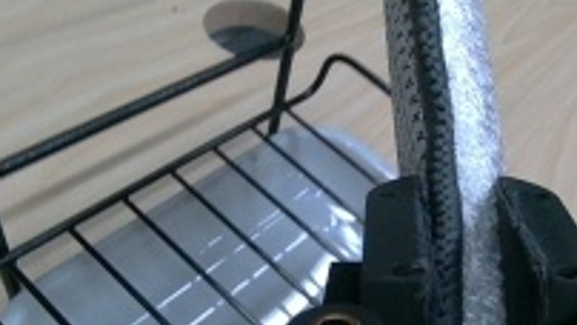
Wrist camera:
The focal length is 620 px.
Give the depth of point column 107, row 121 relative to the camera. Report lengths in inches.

7.0 inches

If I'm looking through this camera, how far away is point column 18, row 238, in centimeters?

22.4 centimeters

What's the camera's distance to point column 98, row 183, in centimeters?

24.4 centimeters

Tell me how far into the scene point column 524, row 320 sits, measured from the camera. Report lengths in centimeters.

8.1 centimeters

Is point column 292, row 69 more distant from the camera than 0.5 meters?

Nope

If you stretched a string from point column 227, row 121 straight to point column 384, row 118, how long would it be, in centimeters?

7.3 centimeters

